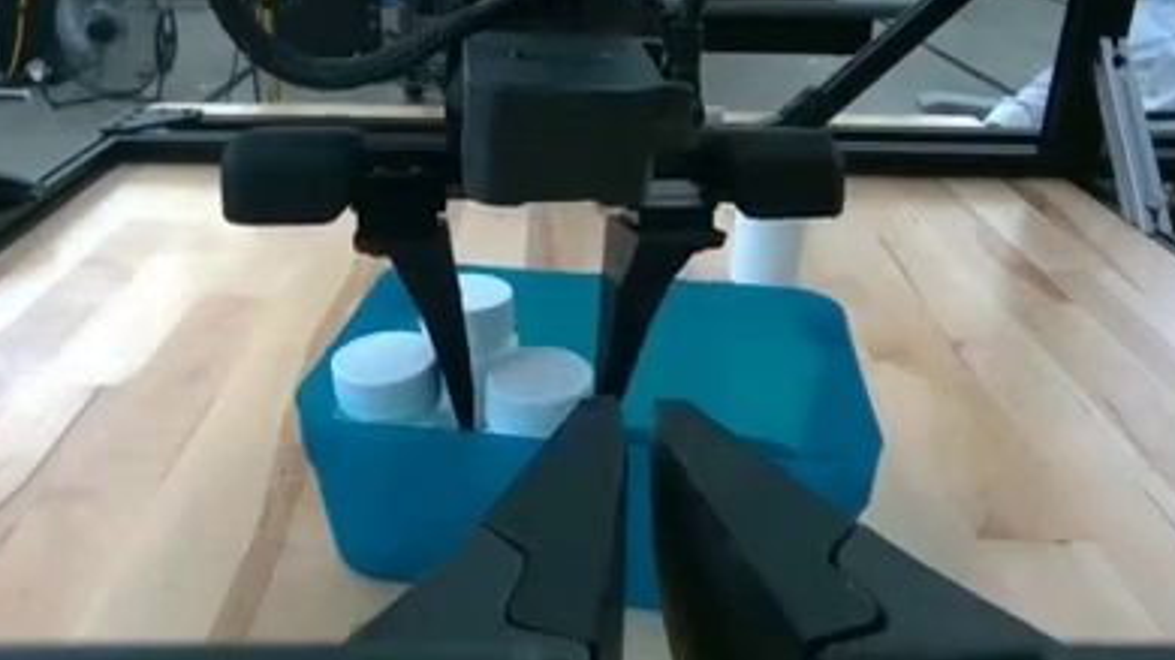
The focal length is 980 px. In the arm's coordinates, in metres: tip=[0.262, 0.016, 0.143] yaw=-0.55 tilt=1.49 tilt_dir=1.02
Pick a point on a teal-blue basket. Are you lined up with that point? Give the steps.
Teal-blue basket: at (745, 351)
Going straight down, the gripper lands: below the picture
Offset right in the picture ≈ 0.076 m
Offset up in the picture ≈ 0.274 m
Picture right, in the arm's axes = (cos(yaw), sin(yaw)) = (cos(-0.55), sin(-0.55)) = (0.853, -0.523)
Picture up, in the arm's axes = (-sin(yaw), cos(yaw)) = (0.523, 0.853)
Move = offset right × picture right + offset up × picture up = 0.076 × (0.853, -0.523) + 0.274 × (0.523, 0.853) = (0.208, 0.194) m
New position = tip + move = (0.262, 0.016) + (0.208, 0.194) = (0.470, 0.210) m
Distance to move = √(0.208² + 0.194²) = 0.284 m
Lined up (within 0.02 m)? 0.284 ≥ 0.02, so no
